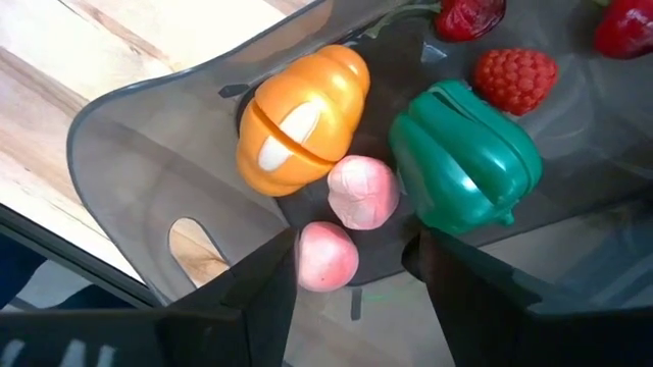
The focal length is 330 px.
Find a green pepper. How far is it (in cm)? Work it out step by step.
Pixel: (464, 158)
Endpoints: (396, 117), (514, 207)
Size in pixels = √((514 − 396)² + (207 − 117)²) = 148 px
Physical size ≈ 5.1 cm
Distance = focal length × physical size / size in pixels = 330 × 5.1 / 148 = 11.4 cm
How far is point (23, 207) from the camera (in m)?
0.197
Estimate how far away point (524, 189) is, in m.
0.108
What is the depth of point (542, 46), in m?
0.132
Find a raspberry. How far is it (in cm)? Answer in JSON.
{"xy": [515, 75], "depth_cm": 11.6}
